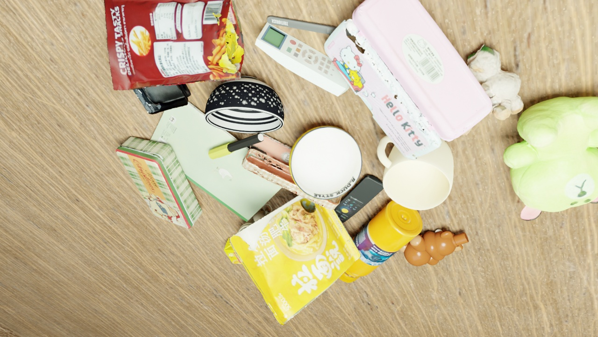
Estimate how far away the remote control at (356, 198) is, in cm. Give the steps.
Edges: (338, 216), (378, 178)
True size across the line of sight: about 10.4 cm
Size in the image = sqrt((378 - 338)^2 + (216 - 178)^2) = 55 px
Focal length: about 430 px
Distance = focal length * true size / size in the image = 430 * 10.4 / 55 = 81.3 cm
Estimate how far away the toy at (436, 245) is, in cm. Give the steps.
Edges: (408, 262), (463, 232)
True size across the line of sight: about 12.0 cm
Size in the image = sqrt((463 - 408)^2 + (262 - 232)^2) = 63 px
Distance = focal length * true size / size in the image = 430 * 12.0 / 63 = 81.9 cm
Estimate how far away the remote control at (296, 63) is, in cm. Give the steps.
Edges: (257, 36), (349, 87)
True size across the line of sight: about 14.8 cm
Size in the image = sqrt((349 - 257)^2 + (87 - 36)^2) = 105 px
Distance = focal length * true size / size in the image = 430 * 14.8 / 105 = 60.6 cm
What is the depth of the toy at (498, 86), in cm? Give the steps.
Edges: (481, 45), (516, 114)
True size across the line of sight: about 9.9 cm
Size in the image = sqrt((516 - 481)^2 + (114 - 45)^2) = 77 px
Distance = focal length * true size / size in the image = 430 * 9.9 / 77 = 55.3 cm
